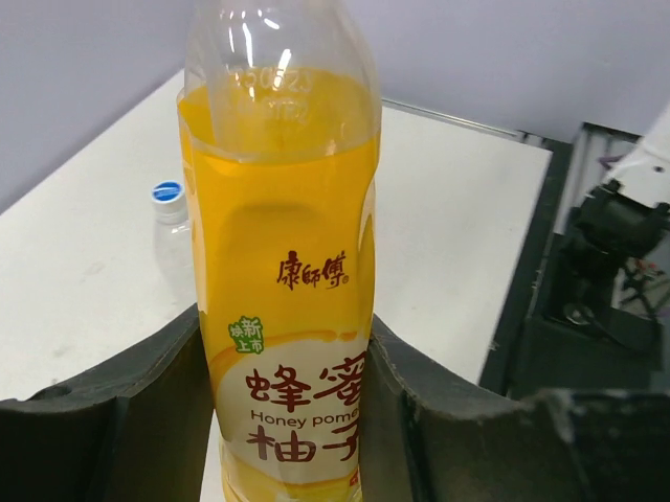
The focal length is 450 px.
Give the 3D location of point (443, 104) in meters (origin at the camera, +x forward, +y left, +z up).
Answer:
(0.851, -0.197, 0.270)

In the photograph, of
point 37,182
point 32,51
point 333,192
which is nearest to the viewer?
point 333,192

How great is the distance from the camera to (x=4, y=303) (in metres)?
0.545

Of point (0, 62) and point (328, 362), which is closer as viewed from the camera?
point (328, 362)

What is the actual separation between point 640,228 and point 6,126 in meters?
0.806

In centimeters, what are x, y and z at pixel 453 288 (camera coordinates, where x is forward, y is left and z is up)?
(58.0, -14.8, -4.7)

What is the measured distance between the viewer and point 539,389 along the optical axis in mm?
497

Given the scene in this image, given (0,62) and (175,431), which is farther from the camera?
(0,62)

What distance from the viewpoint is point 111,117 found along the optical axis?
0.787 m

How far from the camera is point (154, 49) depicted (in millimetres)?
822

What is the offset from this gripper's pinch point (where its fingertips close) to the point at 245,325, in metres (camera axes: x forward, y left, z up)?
(-0.056, 0.002, 0.003)

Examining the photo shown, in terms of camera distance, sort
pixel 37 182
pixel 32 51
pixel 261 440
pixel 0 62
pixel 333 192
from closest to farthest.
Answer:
1. pixel 333 192
2. pixel 261 440
3. pixel 0 62
4. pixel 32 51
5. pixel 37 182

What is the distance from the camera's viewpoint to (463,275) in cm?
59.3

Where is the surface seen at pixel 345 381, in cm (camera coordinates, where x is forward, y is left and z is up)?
(10.1, -0.2, -2.9)

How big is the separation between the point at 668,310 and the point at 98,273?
0.709 meters

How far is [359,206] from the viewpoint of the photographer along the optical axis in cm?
8.9

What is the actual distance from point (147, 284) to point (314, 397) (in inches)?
20.73

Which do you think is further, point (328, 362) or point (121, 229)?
point (121, 229)

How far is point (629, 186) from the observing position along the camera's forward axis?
18.25 inches

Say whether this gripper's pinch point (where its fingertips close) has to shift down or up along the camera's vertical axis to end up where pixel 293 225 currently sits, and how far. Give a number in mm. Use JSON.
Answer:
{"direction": "up", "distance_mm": 24}

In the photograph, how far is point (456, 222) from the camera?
2.130ft

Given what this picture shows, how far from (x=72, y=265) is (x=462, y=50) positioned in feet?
2.266

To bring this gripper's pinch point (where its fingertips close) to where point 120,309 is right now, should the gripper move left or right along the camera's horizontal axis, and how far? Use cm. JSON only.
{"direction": "left", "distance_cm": 25.1}

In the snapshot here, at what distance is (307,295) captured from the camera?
8.9 centimetres

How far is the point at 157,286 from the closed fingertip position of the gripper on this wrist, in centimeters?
47.2

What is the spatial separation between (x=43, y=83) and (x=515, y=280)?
729 millimetres
